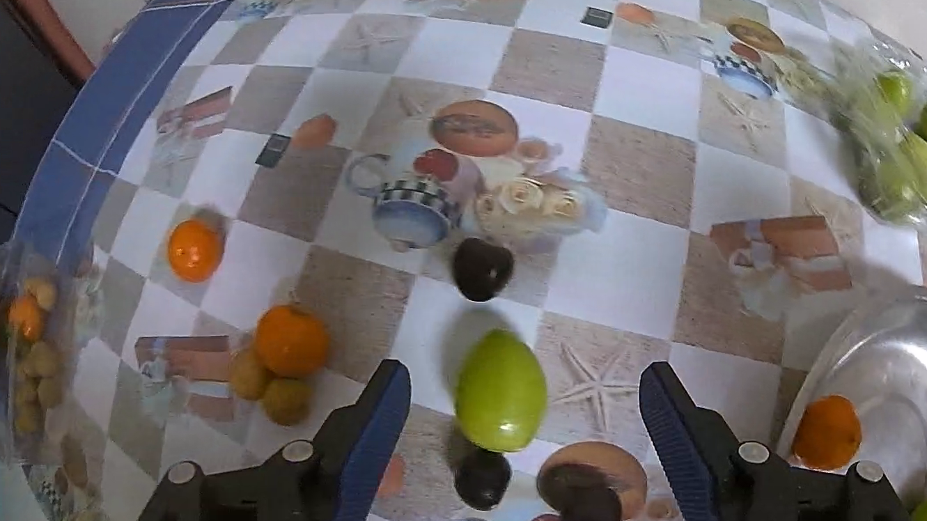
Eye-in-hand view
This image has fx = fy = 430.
hey, in this photo is the orange at pixel <290, 339> on the left or right side of the green fruit at pixel <499, 393>?
left

is the green fruit at pixel <499, 393> too wide for a gripper opening of 0.7 inches? Yes or no?
Yes

